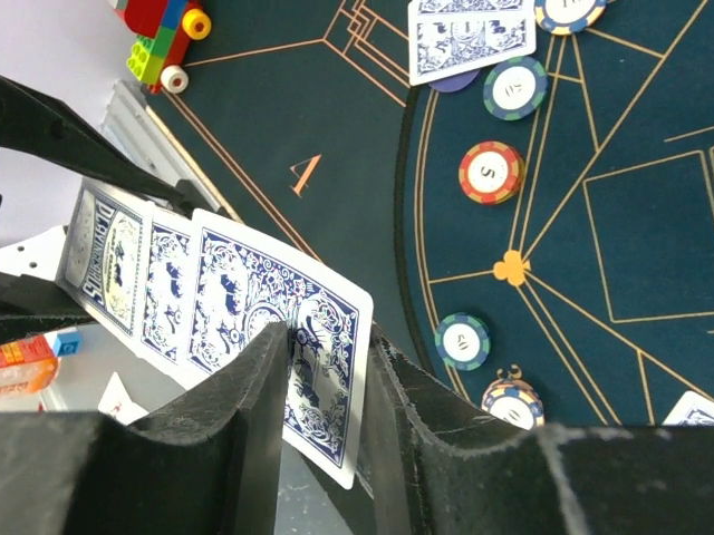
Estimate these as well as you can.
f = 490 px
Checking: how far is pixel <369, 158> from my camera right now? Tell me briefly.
Looks like 400 mm.
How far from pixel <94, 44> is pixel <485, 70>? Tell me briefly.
~485 mm
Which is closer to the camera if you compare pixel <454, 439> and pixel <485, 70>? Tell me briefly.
That would be pixel <454, 439>.
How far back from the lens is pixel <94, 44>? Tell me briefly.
Estimated at 566 mm.
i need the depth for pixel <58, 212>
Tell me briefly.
About 679 mm.
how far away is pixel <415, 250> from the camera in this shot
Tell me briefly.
Its depth is about 378 mm.
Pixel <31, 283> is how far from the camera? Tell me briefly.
Somewhere near 231 mm.
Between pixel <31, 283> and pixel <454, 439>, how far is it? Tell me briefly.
About 241 mm apart.
